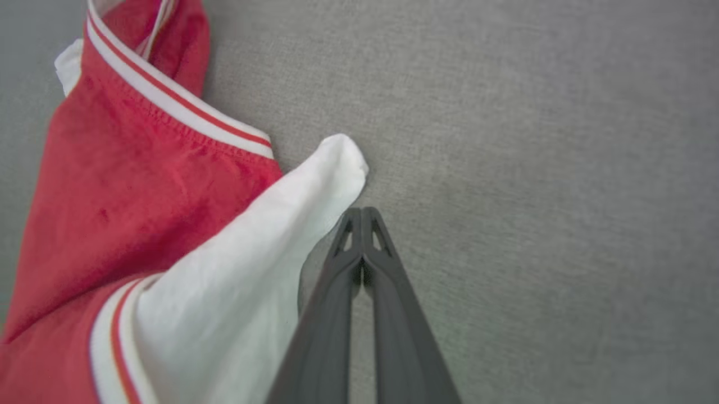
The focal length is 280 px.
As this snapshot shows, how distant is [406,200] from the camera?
0.145m

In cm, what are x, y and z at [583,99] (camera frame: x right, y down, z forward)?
(12.0, -5.3, 14.1)

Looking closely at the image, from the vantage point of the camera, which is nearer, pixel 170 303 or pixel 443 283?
pixel 170 303

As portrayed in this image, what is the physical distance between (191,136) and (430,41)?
14.4 cm

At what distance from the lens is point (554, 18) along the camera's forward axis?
0.504 ft

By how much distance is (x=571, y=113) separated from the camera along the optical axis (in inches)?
5.54

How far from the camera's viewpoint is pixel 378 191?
148 millimetres

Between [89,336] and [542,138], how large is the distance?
0.668 ft

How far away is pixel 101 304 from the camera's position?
0.088m

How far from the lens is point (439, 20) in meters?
0.162

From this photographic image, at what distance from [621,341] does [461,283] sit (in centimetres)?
7.8

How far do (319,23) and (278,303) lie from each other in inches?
6.61

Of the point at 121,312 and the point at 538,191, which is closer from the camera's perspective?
the point at 121,312

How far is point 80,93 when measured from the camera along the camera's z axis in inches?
5.05

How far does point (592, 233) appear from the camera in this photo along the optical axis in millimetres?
129

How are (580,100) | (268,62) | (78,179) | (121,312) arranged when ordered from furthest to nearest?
(268,62), (580,100), (78,179), (121,312)

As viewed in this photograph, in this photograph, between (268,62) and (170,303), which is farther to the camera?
(268,62)

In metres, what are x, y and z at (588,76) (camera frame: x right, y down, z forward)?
(0.126, -0.067, 0.143)

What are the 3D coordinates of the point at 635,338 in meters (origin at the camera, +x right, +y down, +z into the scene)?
(0.130, 0.065, 0.120)

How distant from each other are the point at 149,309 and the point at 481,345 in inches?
5.48

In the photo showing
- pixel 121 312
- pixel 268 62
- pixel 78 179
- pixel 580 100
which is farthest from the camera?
pixel 268 62

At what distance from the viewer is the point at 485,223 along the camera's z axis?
0.451 feet

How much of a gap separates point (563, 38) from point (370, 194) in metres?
0.142
